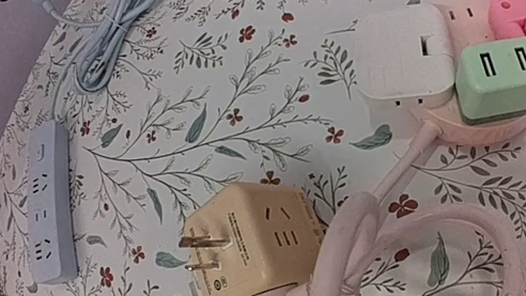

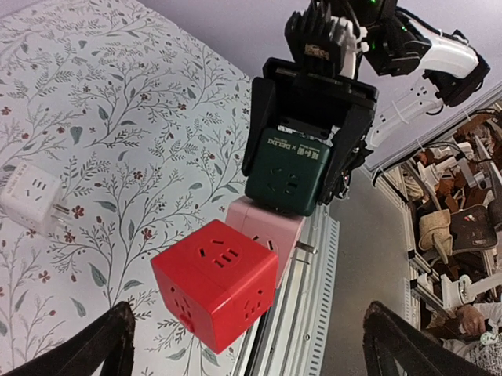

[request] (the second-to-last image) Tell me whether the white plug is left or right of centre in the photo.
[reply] right
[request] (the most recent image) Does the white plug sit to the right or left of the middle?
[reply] left
